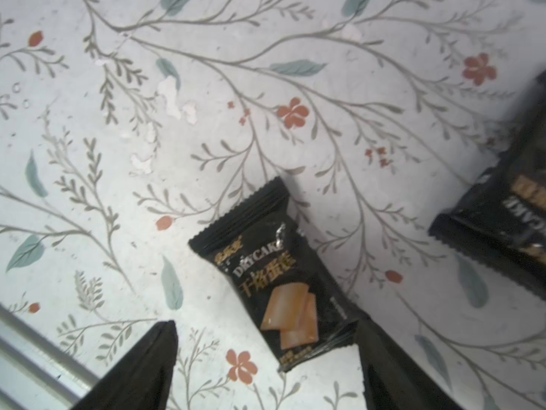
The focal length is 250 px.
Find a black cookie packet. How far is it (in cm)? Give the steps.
Position in the image: (304, 315)
Edges: (232, 209), (332, 348)
Size in pixels = √((332 - 232)² + (348 - 209)²) = 171 px
True size ≈ 8.0 cm
Depth = focal length × true size / size in pixels = 250 × 8.0 / 171 = 11.7 cm
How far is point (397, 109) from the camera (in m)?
0.125
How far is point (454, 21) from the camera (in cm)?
12.0
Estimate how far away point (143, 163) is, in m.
0.146
